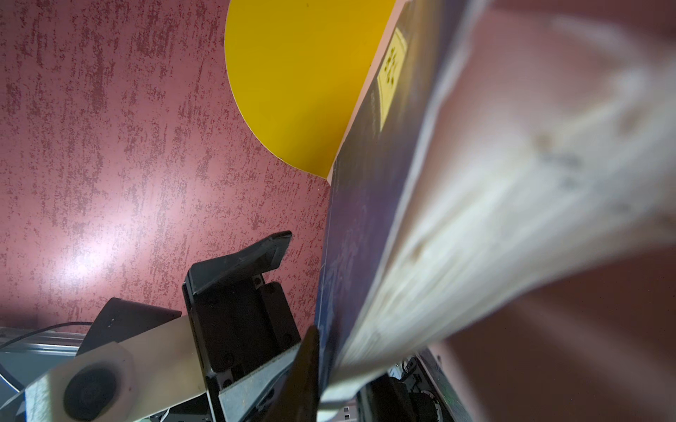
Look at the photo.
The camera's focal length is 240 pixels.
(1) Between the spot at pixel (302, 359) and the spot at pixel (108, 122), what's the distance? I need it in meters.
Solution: 0.609 m.
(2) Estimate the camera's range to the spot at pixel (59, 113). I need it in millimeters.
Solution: 441 mm.
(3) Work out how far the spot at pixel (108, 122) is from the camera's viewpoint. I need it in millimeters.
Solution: 462 mm.
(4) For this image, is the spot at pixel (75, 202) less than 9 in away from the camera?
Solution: No.
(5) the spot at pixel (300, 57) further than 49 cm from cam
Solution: No.
